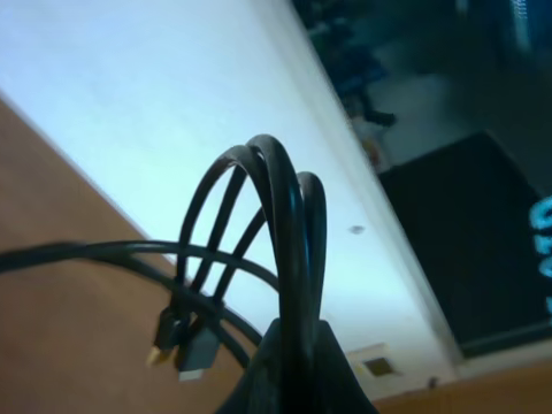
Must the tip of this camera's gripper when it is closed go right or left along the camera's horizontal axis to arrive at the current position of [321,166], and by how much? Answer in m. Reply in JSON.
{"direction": "right", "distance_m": 0.062}

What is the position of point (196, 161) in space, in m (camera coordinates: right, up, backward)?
(-0.119, 0.068, -0.576)

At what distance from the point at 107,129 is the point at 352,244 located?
426 millimetres

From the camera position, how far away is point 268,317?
2.598 ft

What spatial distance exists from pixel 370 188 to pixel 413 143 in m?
0.097

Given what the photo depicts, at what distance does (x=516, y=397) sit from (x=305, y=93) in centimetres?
87.1

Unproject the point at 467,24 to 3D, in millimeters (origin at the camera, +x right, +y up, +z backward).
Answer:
(252, 241, -469)

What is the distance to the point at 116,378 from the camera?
525mm

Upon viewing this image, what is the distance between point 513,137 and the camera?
555 mm

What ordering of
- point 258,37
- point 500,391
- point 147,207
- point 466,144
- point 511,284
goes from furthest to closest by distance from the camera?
1. point 500,391
2. point 511,284
3. point 147,207
4. point 466,144
5. point 258,37

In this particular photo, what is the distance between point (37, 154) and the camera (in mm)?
546

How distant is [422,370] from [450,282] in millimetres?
278

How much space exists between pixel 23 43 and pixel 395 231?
23.74 inches

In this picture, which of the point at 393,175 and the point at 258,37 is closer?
the point at 258,37

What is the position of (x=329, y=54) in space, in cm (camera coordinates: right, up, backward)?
(7.4, 20.8, -50.5)

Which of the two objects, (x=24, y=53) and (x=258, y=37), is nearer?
(x=258, y=37)

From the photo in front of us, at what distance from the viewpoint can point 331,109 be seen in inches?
20.23

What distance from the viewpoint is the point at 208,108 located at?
0.523 m

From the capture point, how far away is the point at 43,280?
48.8 cm

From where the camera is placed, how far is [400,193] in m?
0.631

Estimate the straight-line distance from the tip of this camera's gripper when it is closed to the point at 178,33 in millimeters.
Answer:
463

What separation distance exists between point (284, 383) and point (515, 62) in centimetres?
58.9

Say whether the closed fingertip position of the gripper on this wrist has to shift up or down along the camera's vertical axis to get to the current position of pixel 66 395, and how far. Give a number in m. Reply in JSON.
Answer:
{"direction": "down", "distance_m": 0.188}

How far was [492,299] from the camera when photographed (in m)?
0.779

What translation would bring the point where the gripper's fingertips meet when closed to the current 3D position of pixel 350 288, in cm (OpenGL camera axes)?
(13.8, -12.5, -62.6)

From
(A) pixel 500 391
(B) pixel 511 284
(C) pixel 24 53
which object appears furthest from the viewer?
(A) pixel 500 391

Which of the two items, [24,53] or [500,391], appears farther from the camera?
[500,391]
